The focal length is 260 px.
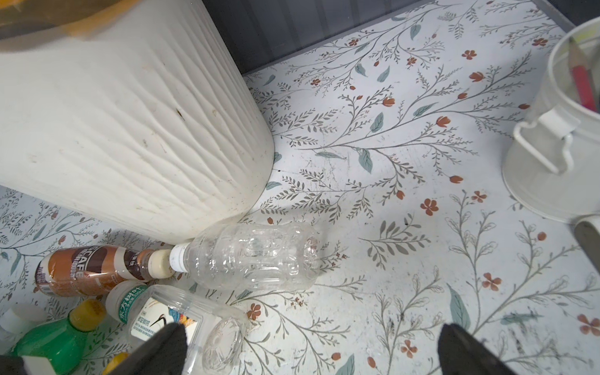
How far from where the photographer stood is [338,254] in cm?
27.0

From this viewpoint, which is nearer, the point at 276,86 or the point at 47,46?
the point at 47,46

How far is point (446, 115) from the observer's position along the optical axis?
0.30 meters

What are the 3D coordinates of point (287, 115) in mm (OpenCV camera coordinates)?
(-19, -102, 399)

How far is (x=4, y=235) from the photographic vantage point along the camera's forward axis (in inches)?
20.64

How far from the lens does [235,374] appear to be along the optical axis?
0.829 ft

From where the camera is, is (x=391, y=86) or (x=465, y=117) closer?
(x=465, y=117)

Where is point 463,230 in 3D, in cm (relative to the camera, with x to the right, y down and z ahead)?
(15.4, 3.8, 23.6)

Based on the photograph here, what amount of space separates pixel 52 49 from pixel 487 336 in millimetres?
337

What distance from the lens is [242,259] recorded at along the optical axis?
0.23 m

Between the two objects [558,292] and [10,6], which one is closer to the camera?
[10,6]

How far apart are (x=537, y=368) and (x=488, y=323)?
1.40 inches

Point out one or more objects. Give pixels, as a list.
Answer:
- clear bottle (252, 255)

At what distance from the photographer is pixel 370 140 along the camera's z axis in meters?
0.32

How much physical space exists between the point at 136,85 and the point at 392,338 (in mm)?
270

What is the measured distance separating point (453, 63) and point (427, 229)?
222 millimetres

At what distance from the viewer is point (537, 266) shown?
204 millimetres

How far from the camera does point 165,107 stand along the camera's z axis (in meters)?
0.21
